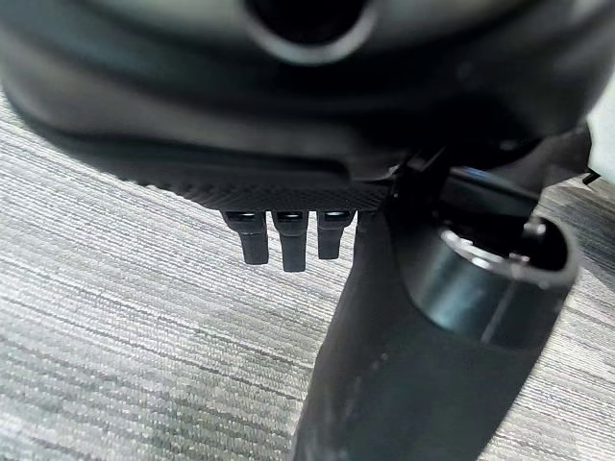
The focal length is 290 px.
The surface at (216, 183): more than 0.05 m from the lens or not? yes
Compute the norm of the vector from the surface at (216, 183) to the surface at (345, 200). 0.03 m
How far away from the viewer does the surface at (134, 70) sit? 0.04 m
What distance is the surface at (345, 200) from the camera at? 0.08 m
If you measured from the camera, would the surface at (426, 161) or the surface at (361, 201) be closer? the surface at (426, 161)
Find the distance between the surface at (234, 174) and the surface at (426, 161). 0.04 m
